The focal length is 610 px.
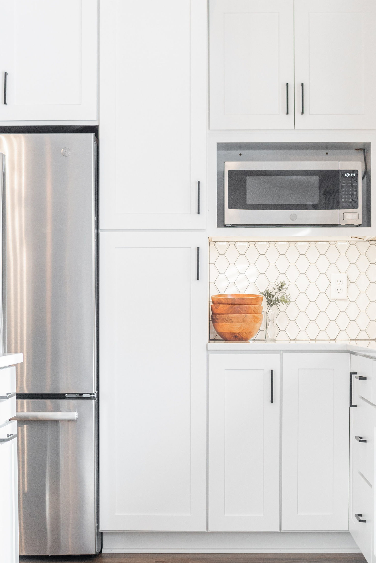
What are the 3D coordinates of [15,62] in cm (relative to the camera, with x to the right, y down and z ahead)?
(-75, -95, 276)

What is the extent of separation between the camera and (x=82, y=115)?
2738 millimetres

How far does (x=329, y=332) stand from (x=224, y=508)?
110 cm

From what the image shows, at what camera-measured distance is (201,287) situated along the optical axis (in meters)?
2.67

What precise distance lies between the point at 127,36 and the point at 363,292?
1.68 m

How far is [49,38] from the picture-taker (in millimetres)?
2764

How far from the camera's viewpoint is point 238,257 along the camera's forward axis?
322 centimetres

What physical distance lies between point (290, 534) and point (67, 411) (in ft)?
3.69

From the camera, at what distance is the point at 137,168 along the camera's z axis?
271 centimetres

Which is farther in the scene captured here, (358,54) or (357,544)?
(358,54)

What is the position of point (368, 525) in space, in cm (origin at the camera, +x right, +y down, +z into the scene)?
(68, 93, 224)

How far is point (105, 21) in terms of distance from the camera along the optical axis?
276 cm

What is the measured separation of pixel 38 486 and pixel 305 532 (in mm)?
1178

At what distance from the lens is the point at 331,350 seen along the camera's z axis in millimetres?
2638

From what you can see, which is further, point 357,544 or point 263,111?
point 263,111

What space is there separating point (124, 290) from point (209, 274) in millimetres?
688

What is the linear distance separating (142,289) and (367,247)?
1.28 metres

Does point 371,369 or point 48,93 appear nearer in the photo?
point 371,369

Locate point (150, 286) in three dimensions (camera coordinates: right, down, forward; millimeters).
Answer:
(-164, 24, 2674)

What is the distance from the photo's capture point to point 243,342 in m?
2.71

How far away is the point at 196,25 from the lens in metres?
2.75
